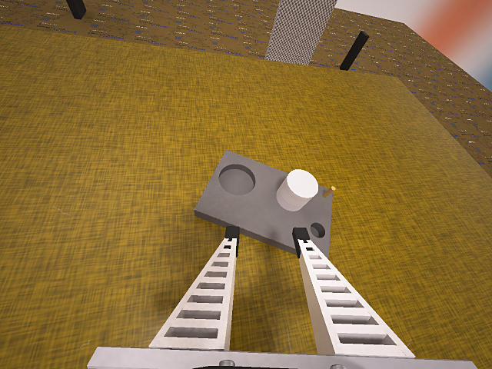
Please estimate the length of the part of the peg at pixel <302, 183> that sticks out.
32mm.
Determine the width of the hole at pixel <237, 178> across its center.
41mm.
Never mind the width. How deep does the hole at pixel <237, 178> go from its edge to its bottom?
10mm.
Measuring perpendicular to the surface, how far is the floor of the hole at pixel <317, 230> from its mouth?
13mm.
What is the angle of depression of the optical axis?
57 degrees.
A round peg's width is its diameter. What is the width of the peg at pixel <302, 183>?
32mm.
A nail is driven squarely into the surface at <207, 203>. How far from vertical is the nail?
0 degrees.
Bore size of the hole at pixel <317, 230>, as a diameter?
17mm.
